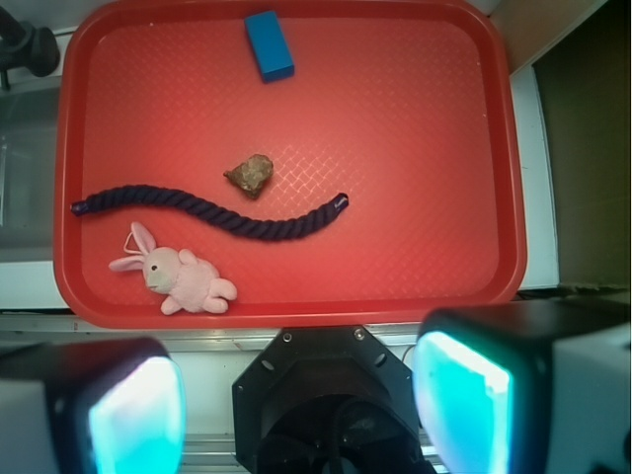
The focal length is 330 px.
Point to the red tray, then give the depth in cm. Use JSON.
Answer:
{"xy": [504, 178], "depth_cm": 29.0}

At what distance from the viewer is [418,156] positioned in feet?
0.971

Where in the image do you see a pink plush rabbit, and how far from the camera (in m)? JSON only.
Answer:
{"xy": [178, 276], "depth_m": 0.265}

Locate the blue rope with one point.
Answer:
(213, 209)

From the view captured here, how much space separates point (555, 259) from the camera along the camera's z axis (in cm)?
29.2

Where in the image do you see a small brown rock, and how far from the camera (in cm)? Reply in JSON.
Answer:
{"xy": [249, 176], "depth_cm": 27.2}

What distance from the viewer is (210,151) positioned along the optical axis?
29.4 cm

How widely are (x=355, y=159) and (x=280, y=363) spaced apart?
0.190 meters

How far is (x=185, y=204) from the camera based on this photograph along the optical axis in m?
0.282

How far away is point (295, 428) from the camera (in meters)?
0.207

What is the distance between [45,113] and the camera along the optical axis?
303 mm

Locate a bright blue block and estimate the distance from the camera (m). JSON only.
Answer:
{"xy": [269, 44], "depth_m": 0.294}

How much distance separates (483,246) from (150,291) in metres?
0.302

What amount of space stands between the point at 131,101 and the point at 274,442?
0.313m

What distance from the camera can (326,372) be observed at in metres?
0.237

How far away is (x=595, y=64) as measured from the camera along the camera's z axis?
0.765 ft

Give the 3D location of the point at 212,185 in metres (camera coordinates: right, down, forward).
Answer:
(-0.078, -0.051, 0.292)

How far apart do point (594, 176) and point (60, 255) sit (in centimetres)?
46.4

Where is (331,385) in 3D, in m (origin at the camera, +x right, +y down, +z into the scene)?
(0.021, 0.096, 0.214)
